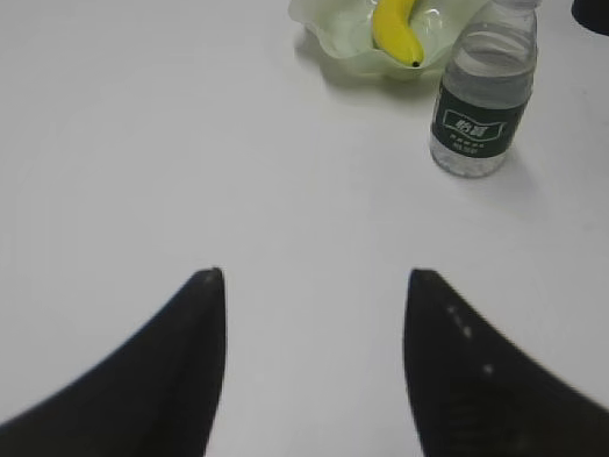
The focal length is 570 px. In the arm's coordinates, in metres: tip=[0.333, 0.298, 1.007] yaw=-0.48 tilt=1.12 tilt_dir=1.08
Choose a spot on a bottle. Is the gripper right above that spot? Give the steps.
Bottle: pixel (486, 97)
Spot straight below the gripper: below the picture
Gap right in the picture ~ 0.130 m
Gap up in the picture ~ 0.247 m
Picture right, in the arm's axes = (cos(yaw), sin(yaw)) = (cos(-0.48), sin(-0.48)) = (0.887, -0.462)
Picture up, in the arm's axes = (-sin(yaw), cos(yaw)) = (0.462, 0.887)
Move = gap right * picture right + gap up * picture up = 0.130 * (0.887, -0.462) + 0.247 * (0.462, 0.887) = (0.229, 0.159) m
Goal = tip + move = (0.333, 0.298) + (0.229, 0.159) = (0.562, 0.457) m
Distance to move = sqrt(0.229**2 + 0.159**2) = 0.279 m
Lined up (within 0.02 m)? 0.279 >= 0.02, so no
